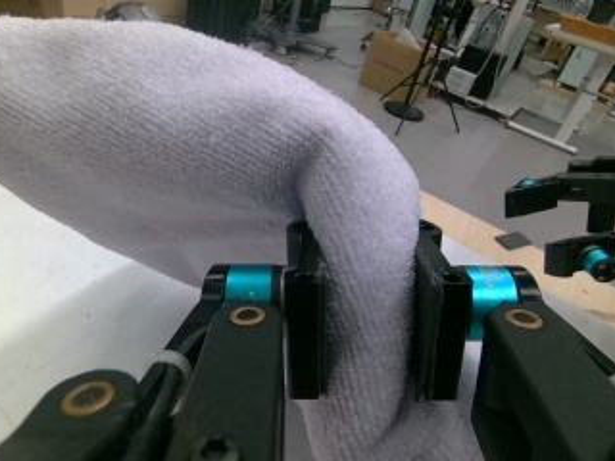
Query: How far from the camera would you say the surface at (x=406, y=131) is?
Result: 2.4 m from the camera.
Query: What's the range from the camera to the surface at (x=510, y=152)?
Result: 2.5 m.
Query: Tell me the distance between the camera and the surface at (x=494, y=173).
Result: 2.2 m or so.
Query: What is the depth value of the surface at (x=481, y=210)?
Result: It's 1.8 m away.
Query: What's the length of the vector from the surface at (x=481, y=210) to the surface at (x=362, y=221)?
Result: 1.9 m or so.
